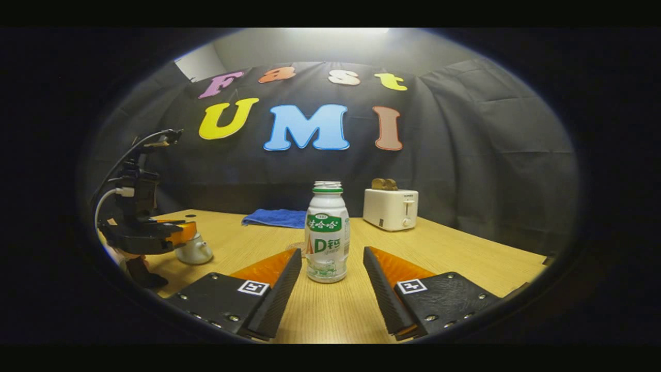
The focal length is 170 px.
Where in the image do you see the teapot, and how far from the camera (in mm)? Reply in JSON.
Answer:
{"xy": [193, 252], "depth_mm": 209}

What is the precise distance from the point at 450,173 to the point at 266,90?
103.0cm

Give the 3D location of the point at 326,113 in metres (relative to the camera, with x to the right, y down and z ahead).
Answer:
(-0.001, -0.433, 0.647)

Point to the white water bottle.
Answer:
(327, 233)

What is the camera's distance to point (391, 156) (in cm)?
67.0

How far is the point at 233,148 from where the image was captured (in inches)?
25.88

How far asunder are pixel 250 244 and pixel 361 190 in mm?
485

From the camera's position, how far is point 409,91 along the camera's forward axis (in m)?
0.65

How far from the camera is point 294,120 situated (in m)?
0.65

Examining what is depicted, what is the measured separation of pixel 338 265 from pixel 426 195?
25.88 inches

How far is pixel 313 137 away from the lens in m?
0.66

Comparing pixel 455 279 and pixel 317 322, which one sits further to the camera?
pixel 317 322

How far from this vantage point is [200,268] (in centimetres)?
20.7

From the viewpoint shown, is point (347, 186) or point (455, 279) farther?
point (347, 186)

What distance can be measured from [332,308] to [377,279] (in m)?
0.10

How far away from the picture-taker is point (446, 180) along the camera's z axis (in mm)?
674

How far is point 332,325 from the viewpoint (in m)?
0.13

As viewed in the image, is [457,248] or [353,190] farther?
[353,190]

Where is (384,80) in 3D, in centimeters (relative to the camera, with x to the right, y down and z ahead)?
(30.9, -73.5, 64.4)
